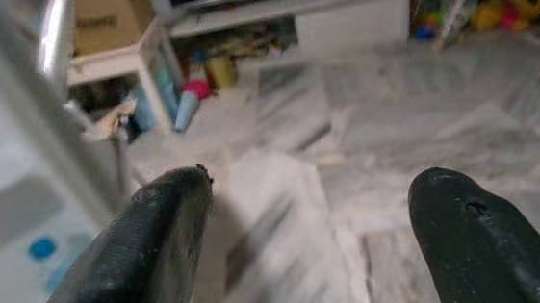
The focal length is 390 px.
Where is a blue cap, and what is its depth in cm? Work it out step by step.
Location: (44, 246)
Endpoints: (33, 257), (52, 238)
Span in the image = sqrt((52 - 33)^2 + (257 - 238)^2) = 27 px
Physical span: about 3.3 cm
Distance = focal length * physical span / span in the image = 390 * 3.3 / 27 = 47.7 cm
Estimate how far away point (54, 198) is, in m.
0.478
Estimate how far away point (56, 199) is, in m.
0.480
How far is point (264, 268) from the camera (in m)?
1.064
